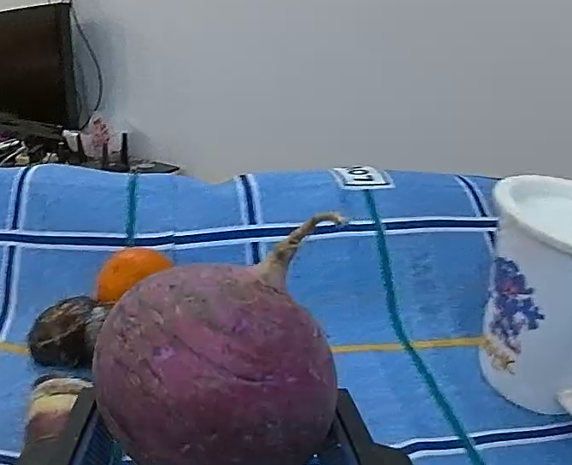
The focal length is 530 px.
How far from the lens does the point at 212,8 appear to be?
4.488 feet

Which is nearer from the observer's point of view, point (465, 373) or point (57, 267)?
point (465, 373)

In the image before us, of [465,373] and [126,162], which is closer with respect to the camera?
[465,373]

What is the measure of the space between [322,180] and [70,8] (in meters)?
1.53

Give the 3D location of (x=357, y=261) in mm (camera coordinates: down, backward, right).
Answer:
(17, -317, 44)

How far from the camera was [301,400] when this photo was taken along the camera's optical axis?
0.295 feet

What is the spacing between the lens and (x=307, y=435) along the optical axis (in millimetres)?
91

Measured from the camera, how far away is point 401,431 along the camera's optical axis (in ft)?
0.74

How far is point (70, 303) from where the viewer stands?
10.08 inches

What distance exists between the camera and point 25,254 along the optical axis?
0.30 m

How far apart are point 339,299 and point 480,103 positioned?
3.093 ft

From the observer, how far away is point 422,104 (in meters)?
1.17

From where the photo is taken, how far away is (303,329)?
0.10 metres

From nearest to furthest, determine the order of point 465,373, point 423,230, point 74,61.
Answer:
point 465,373, point 423,230, point 74,61

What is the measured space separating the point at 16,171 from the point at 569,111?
41.69 inches

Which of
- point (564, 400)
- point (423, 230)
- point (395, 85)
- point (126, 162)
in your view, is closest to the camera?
point (564, 400)

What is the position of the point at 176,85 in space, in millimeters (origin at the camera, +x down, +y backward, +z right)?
(-447, -1524, -321)

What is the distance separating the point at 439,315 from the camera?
12.18 inches

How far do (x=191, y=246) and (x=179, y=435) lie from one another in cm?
23.1

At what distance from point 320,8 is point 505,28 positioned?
45.5 centimetres

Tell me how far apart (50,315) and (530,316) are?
9.36 inches

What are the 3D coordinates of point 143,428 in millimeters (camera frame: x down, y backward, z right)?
(34, -85, -24)

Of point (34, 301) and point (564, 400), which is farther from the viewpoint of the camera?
point (34, 301)
